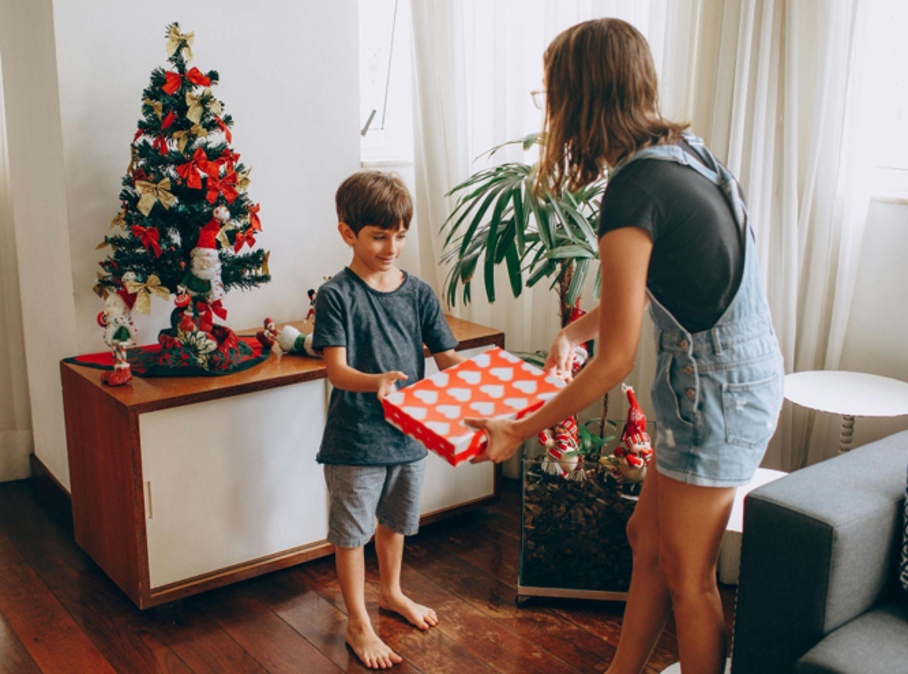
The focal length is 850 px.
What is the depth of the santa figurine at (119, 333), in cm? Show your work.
Edge pixels: (122, 281), (121, 385)
True span ≈ 25.3 cm
Span in pixels = sqrt((122 - 121)^2 + (385 - 281)^2) = 104 px
Depth = focal length * true span / span in pixels = 850 * 25.3 / 104 = 206.8 cm
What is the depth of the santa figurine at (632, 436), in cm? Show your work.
Edge pixels: (633, 387), (604, 483)
True span ≈ 24.1 cm
Span in pixels = sqrt((633 - 604)^2 + (483 - 387)^2) = 100 px
Depth = focal length * true span / span in pixels = 850 * 24.1 / 100 = 204.8 cm
